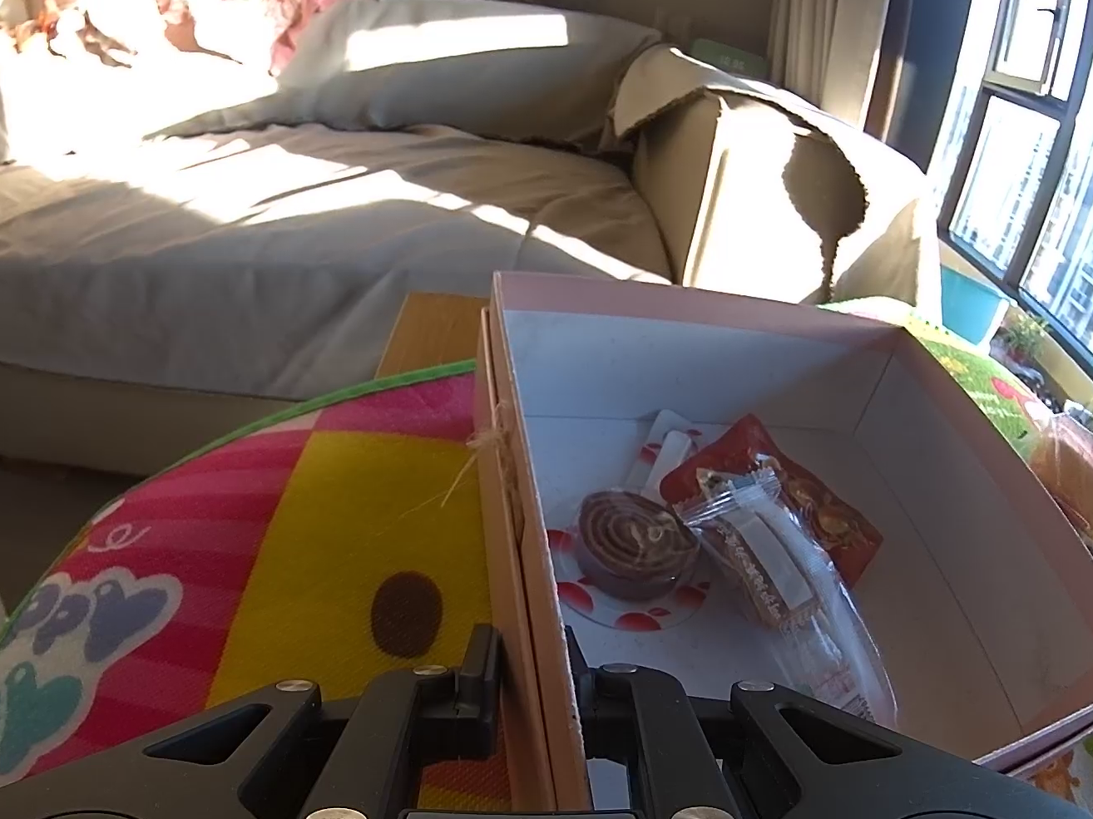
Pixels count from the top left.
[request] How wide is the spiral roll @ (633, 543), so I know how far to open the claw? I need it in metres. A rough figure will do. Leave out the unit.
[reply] 0.04
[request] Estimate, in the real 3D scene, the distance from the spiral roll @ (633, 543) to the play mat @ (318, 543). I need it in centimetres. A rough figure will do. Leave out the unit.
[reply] 10
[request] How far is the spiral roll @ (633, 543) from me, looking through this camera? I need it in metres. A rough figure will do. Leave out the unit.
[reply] 0.20
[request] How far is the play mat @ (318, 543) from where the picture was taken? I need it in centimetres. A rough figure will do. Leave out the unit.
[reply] 20
